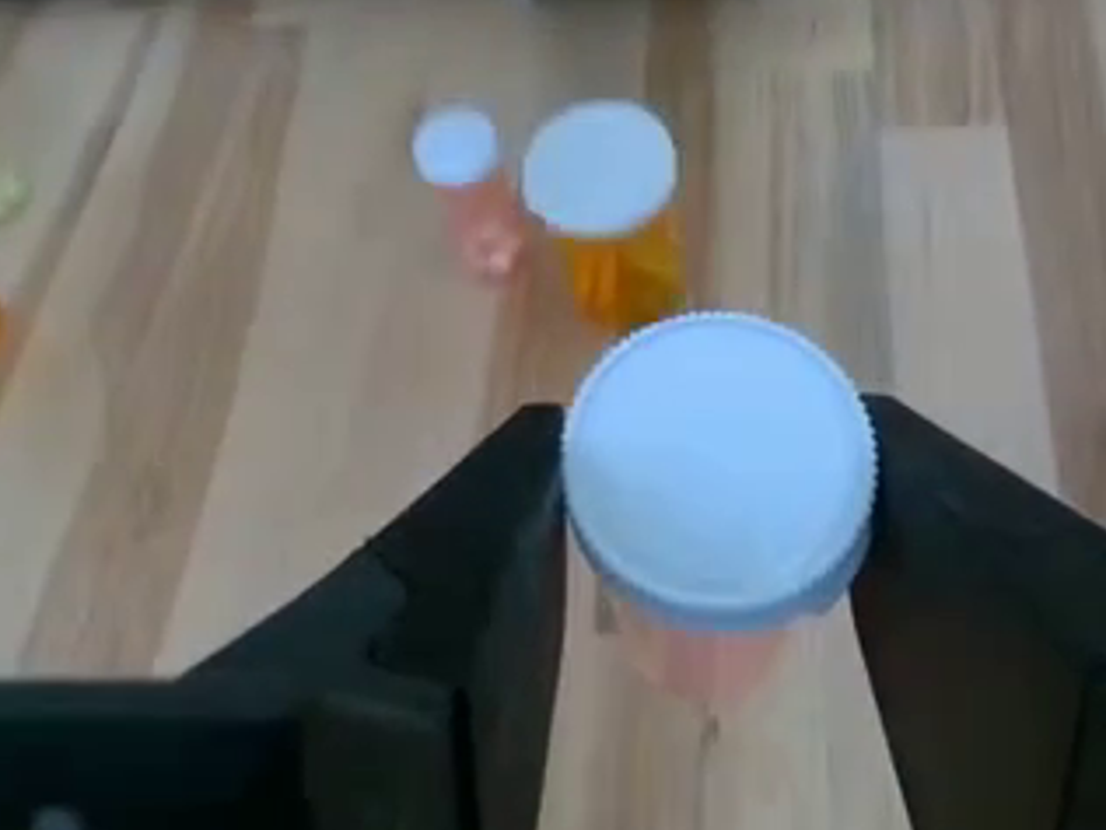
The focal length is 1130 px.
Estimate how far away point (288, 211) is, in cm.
43.0
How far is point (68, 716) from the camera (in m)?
0.034
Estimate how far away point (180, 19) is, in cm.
50.8
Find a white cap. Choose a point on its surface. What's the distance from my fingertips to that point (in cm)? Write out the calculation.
Where the fingertips would meet: pixel (694, 449), depth ≈ 10.9 cm
White cap: pixel (715, 464), depth ≈ 9.2 cm
Forward = object depth - fingertip depth = 9.2 - 10.9 = -1.7 cm
Right of the fingertips ≈ 0.0 cm
Down from the fingertips ≈ -0.2 cm
Total distance = √(forward² + right² + down²) = √((-1.7)² + 0.0² + (-0.2)²) = 1.7 cm
